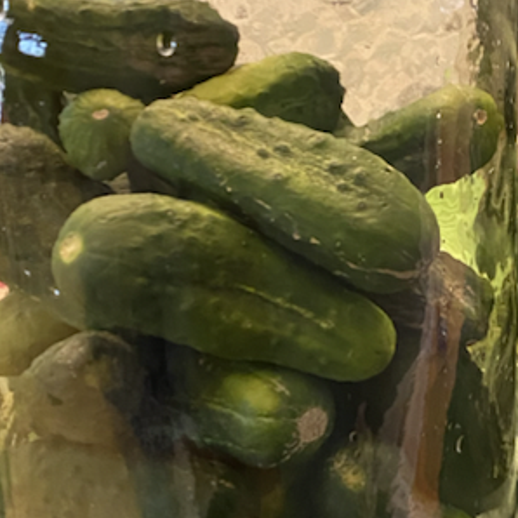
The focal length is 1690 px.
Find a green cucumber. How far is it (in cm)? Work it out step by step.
Location: (214, 289)
Edge pixels: (58, 240), (391, 348)
Span in the image = √((391 − 58)² + (348 − 240)²) = 350 px
True span ≈ 8.4 cm
Depth = focal length × true span ÷ span in the image = 1690 × 8.4 ÷ 350 = 40.6 cm
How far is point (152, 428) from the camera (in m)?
0.415
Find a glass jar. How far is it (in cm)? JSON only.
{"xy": [214, 216], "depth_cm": 40.7}
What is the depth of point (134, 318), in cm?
40.3
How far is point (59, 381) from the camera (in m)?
0.411
